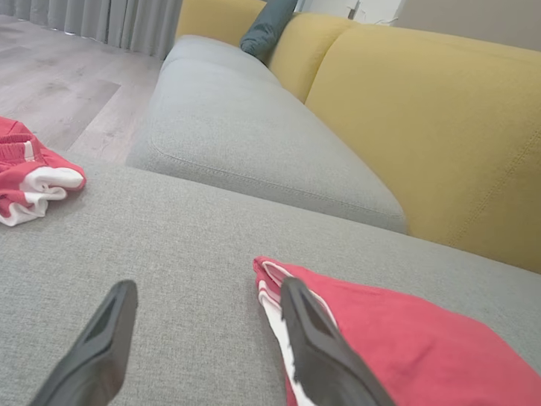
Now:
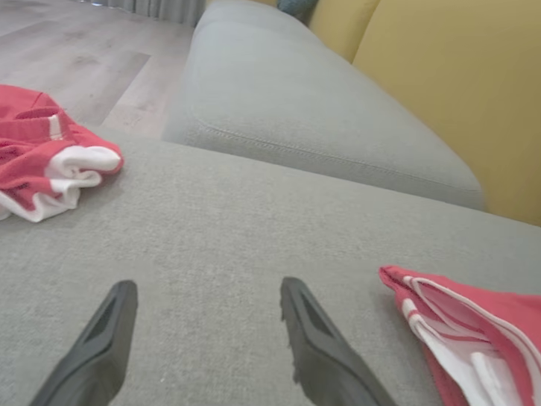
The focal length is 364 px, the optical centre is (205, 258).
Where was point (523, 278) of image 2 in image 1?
[409, 280]
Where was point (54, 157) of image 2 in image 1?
[28, 175]
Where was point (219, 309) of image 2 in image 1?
[156, 294]
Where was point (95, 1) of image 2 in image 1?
[67, 30]
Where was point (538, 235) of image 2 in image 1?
[434, 250]
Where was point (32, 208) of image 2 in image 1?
[8, 215]
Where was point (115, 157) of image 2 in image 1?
[79, 177]
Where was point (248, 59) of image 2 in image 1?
[207, 96]
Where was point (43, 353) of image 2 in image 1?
[16, 320]
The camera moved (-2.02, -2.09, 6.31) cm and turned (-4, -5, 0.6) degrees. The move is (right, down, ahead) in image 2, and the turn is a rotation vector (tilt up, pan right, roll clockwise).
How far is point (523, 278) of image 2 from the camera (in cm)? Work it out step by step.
Match in image 1: (409, 280)
Lens distortion: too large to triangulate
Estimated depth ≈ 29.5 cm
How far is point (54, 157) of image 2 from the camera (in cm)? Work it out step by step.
Match in image 1: (28, 175)
Lens distortion: small
With the camera's turn undone = (28, 175) rotated by (4, 5, -0.6) degrees = (62, 153)
Parallax in x = 62 − 54 = 8 px, too small to triangulate
Estimated depth ≈ 23.2 cm
